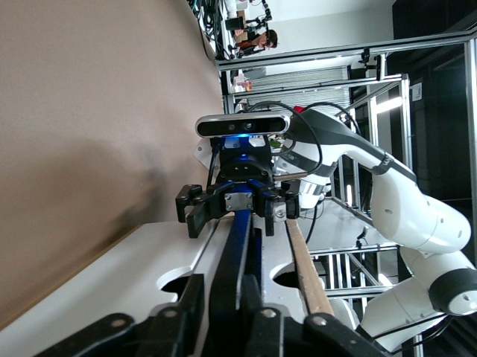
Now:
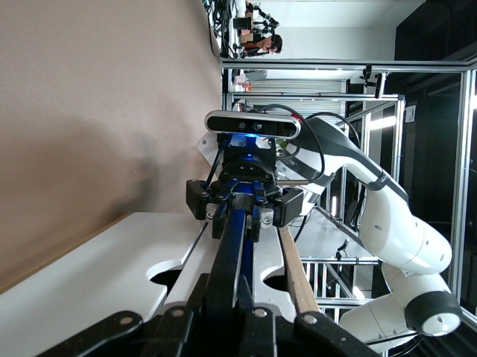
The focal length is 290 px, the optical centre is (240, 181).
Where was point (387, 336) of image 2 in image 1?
[414, 320]
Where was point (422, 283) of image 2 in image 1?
[443, 263]
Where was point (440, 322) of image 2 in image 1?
[466, 300]
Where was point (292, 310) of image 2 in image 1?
[302, 306]
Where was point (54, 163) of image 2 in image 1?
[58, 185]
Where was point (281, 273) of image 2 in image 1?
[291, 269]
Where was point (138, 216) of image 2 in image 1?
[148, 227]
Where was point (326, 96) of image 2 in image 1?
[327, 85]
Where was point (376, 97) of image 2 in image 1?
[377, 79]
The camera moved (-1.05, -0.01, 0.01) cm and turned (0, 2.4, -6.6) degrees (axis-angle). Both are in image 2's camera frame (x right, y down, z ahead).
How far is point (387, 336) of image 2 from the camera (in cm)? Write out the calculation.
In image 1: (414, 320)
Lens distortion: small
Without the rotation = (414, 320) rotated by (0, -2.4, 6.6) degrees = (381, 335)
Disparity in x = 381 − 387 = -6 px, too small to triangulate
Depth by eye ≈ 61.2 cm
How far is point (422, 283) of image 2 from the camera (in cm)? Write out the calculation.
In image 1: (443, 263)
Lens distortion: small
Without the rotation = (443, 263) rotated by (0, -2.4, 6.6) degrees = (415, 282)
Disparity in x = 415 − 422 = -7 px, too small to triangulate
Depth by eye ≈ 57.2 cm
